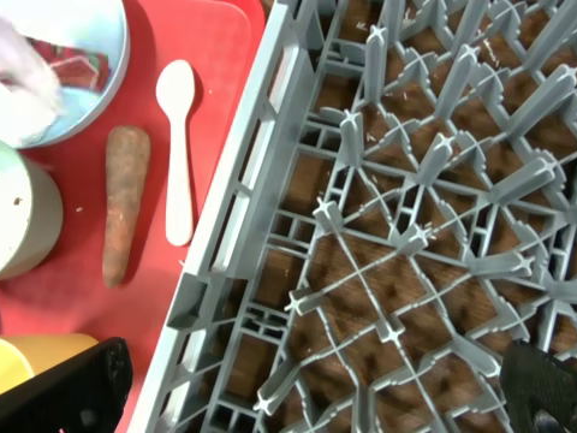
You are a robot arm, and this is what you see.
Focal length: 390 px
Point (402,373) — depth, in centimeters?
25.9
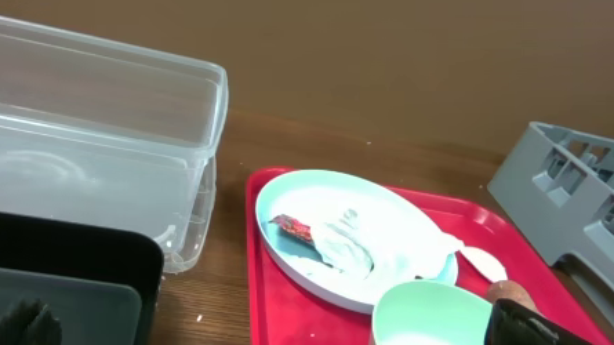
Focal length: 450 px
Point (192,36) — depth, in centimeters?
55.5
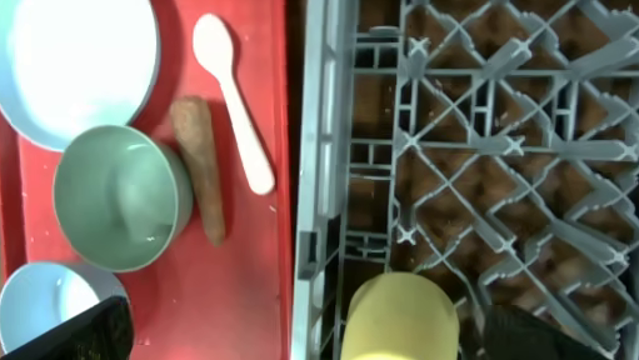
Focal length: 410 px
Point (118,245) — depth, in centimeters?
35.6
